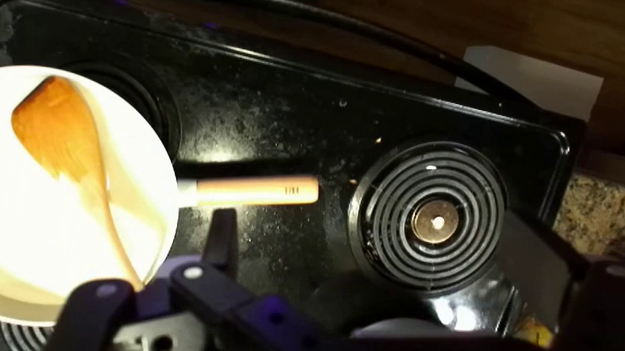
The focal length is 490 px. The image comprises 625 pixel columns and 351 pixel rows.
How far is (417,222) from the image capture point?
0.644m

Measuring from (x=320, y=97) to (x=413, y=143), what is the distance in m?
0.134

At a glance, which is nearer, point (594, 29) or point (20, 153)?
point (20, 153)

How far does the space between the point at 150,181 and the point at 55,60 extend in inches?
7.00

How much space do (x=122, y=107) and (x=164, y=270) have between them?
0.201m

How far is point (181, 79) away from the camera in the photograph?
22.48 inches

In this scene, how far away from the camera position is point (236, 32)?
1.886 feet

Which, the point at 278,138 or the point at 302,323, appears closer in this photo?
the point at 302,323

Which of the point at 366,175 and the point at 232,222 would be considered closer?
the point at 232,222

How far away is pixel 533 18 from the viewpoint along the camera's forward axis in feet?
5.435

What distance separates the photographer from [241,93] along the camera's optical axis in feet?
1.922

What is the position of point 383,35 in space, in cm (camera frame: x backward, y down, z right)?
(-71.1, -20.2, 10.1)

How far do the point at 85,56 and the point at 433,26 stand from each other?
1288mm

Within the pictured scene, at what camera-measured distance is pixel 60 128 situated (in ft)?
1.699

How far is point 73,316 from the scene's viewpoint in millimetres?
95

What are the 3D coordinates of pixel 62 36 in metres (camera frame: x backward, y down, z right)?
(-0.541, -0.160, -0.286)

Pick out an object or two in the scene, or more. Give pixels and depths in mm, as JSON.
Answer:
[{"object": "reddish-brown wooden spoon", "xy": [63, 134], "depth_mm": 518}]

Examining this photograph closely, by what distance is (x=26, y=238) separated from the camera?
551 millimetres
